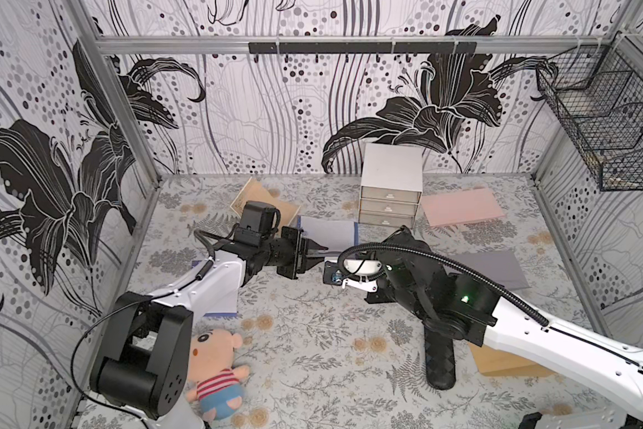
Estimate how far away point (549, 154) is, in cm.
118.7
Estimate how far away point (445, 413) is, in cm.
81.3
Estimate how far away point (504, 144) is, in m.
1.191
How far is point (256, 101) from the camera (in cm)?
107.3
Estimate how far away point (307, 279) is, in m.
1.012
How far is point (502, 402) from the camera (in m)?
0.825
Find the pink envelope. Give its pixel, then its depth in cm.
(463, 205), 116.1 cm
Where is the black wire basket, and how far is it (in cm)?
(620, 111), 91.2 cm
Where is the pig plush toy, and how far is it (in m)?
(216, 392), 0.782 m
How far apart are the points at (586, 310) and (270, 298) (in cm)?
75.9
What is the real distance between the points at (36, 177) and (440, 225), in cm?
93.6
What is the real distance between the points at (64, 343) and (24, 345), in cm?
10.9
